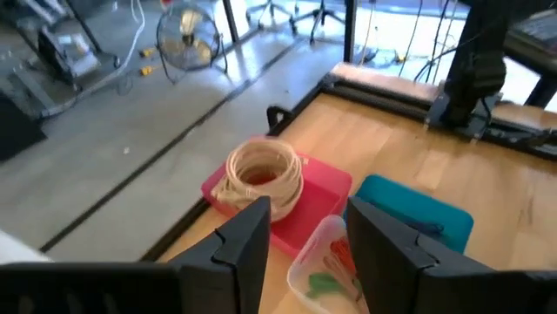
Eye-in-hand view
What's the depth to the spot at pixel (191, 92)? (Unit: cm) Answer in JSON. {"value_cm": 254}
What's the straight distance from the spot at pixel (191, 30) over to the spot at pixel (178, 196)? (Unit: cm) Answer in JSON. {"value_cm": 159}
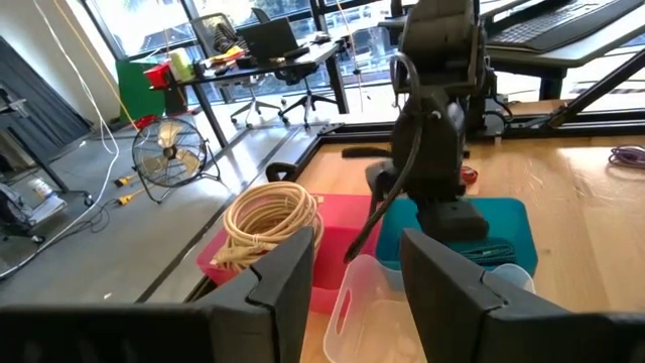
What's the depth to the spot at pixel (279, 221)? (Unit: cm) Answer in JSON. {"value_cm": 56}
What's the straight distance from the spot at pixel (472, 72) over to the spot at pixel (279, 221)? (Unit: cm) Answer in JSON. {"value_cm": 37}
